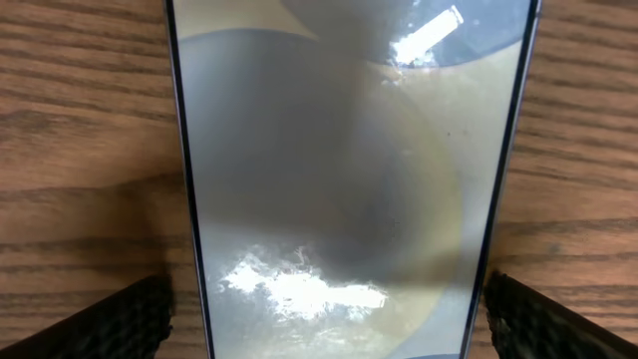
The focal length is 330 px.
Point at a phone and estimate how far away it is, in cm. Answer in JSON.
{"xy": [349, 96], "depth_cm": 7.6}
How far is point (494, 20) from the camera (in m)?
0.071
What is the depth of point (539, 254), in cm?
9.2
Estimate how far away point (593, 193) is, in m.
0.086
